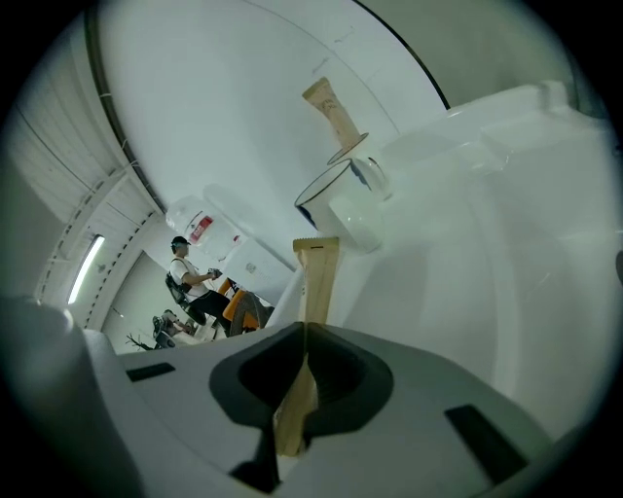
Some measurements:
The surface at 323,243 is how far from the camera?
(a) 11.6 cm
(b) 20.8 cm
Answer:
a
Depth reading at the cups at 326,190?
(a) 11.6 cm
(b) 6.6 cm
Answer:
a
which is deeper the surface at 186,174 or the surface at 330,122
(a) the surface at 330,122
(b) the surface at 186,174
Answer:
b
